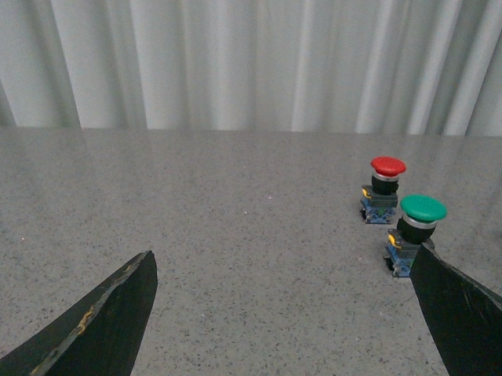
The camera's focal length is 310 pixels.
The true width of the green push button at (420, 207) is 3.7 centimetres.
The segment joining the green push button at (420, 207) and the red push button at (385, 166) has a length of 8.4 centimetres.
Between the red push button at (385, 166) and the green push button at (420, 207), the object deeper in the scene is the red push button.
